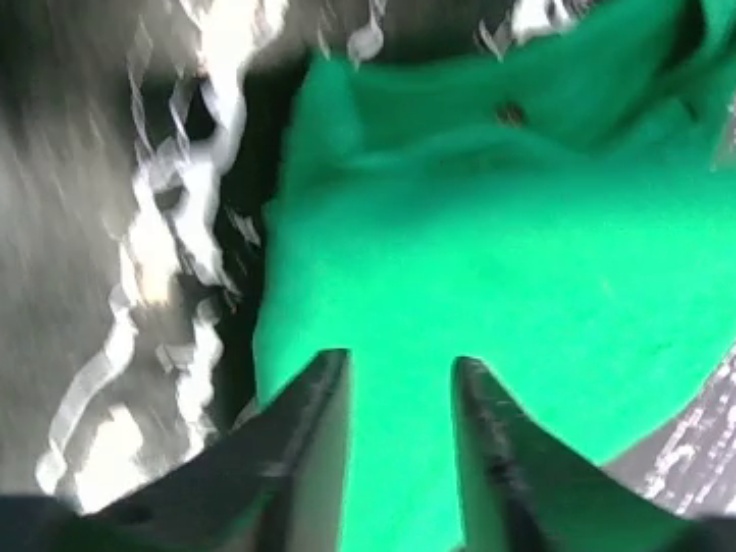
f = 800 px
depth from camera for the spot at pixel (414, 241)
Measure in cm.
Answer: 20.6 cm.
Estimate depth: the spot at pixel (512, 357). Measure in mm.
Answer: 258 mm.
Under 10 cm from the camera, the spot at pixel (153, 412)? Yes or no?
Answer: No.
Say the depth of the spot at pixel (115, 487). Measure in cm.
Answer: 22.6 cm.
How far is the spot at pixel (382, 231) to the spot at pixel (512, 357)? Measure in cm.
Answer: 8.0 cm.
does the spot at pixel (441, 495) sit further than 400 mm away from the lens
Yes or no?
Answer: No.
